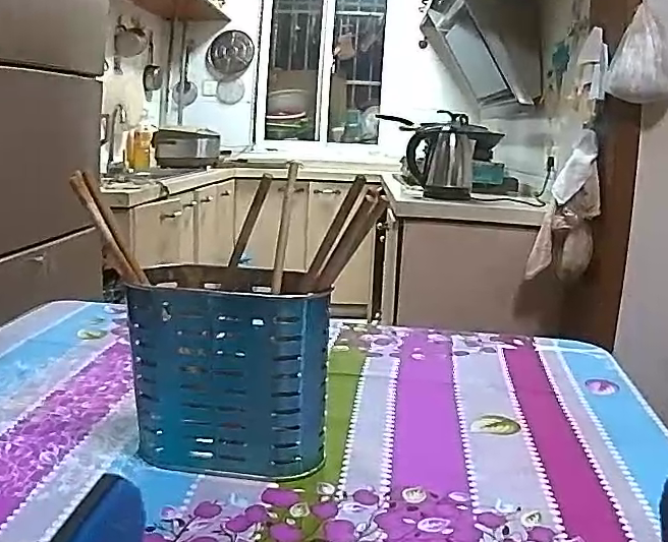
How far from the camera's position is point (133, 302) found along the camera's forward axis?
1.413 ft

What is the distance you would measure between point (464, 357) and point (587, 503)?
309mm

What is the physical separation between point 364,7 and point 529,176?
5.988ft

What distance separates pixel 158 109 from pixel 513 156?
1.990 m

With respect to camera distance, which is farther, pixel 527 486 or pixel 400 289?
pixel 400 289

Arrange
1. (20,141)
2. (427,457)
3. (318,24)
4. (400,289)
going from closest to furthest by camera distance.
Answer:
1. (427,457)
2. (20,141)
3. (400,289)
4. (318,24)

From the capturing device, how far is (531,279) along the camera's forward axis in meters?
1.692

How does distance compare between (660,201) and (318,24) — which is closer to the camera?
(660,201)

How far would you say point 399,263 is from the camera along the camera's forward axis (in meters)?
1.835

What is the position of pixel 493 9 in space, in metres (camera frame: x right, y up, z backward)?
(0.601, 1.038, -2.249)

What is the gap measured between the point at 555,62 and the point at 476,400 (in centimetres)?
186.2

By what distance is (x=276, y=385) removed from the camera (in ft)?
1.402

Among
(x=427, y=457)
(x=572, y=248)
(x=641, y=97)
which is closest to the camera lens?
(x=427, y=457)

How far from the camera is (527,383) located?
2.096 feet

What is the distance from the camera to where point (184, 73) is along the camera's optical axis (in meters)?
3.545

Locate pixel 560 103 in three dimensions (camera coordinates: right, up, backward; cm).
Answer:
(77.9, 59.8, -203.1)

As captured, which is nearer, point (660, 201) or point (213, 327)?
point (213, 327)

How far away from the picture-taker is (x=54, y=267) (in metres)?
1.230

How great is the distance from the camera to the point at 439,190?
1.918 meters

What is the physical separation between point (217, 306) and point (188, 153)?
111.35 inches

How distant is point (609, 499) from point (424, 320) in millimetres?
1450

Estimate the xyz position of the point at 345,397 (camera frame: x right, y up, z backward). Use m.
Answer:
(0.010, -0.121, -0.595)

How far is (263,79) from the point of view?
3683mm
